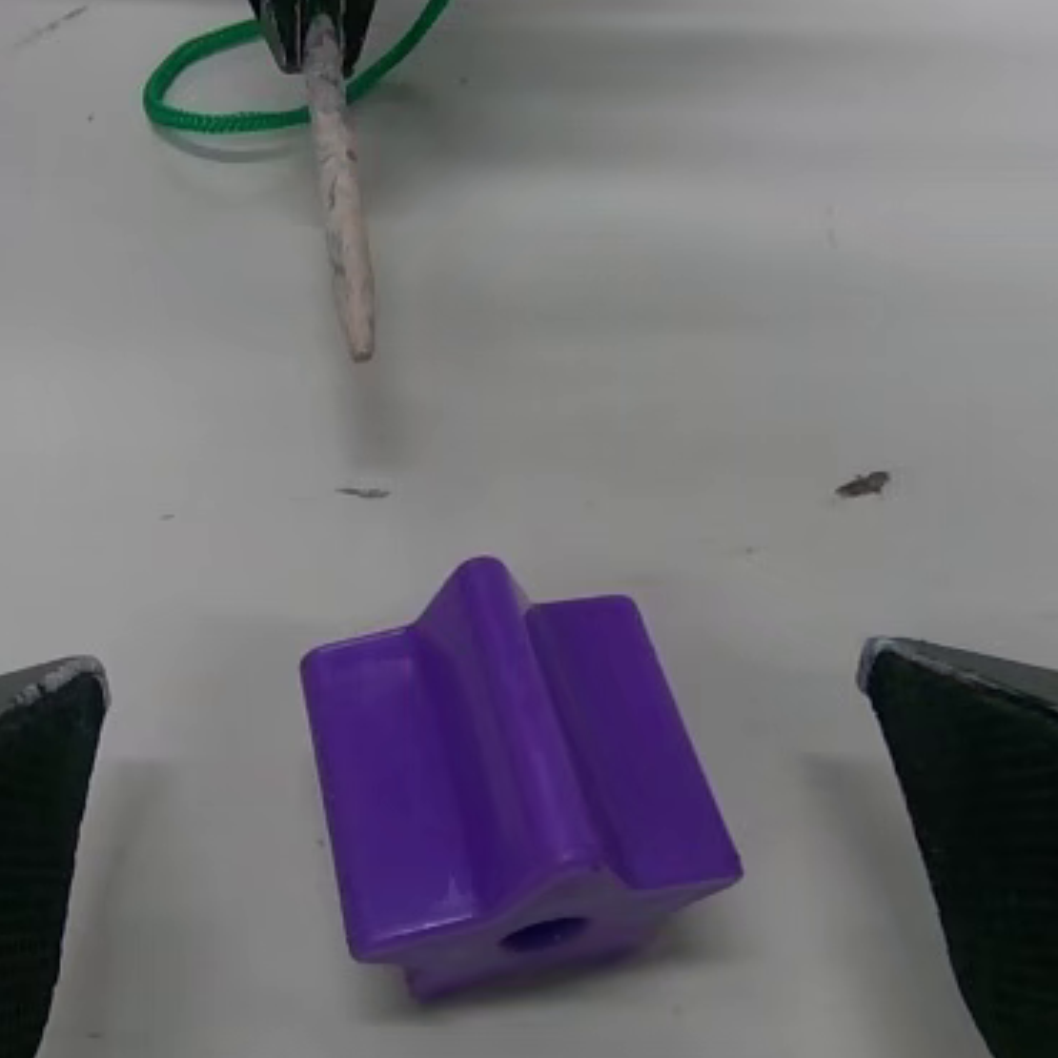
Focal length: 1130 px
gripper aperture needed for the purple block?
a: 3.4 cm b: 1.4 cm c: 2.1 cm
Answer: a: 3.4 cm
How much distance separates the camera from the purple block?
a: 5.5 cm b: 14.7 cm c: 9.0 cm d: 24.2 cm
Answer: c: 9.0 cm
